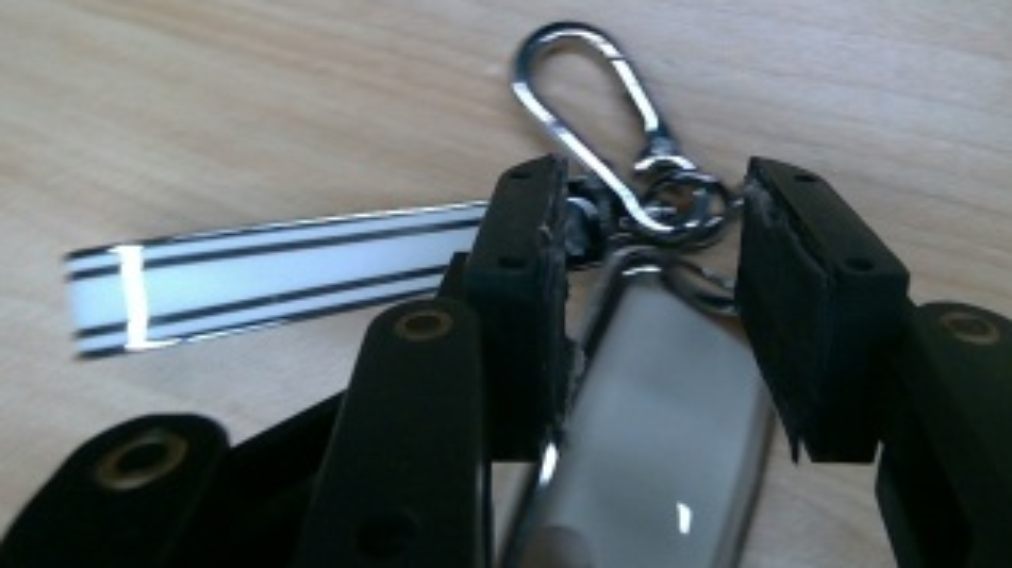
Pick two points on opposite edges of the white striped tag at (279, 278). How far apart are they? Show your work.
True size ≈ 1.5 cm
Edges: (272, 225), (286, 320)
Size in the image = √((286 - 272)² + (320 - 225)²) = 96 px
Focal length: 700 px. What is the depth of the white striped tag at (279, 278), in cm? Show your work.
Distance from the camera = focal length × true size / size in the image = 700 × 1.5 / 96 = 10.9 cm
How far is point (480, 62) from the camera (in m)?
0.131
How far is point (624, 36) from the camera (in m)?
0.132
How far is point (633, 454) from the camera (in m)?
0.118
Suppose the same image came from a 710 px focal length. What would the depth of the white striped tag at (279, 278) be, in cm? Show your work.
Distance from the camera = focal length × true size / size in the image = 710 × 1.5 / 96 = 11.1 cm
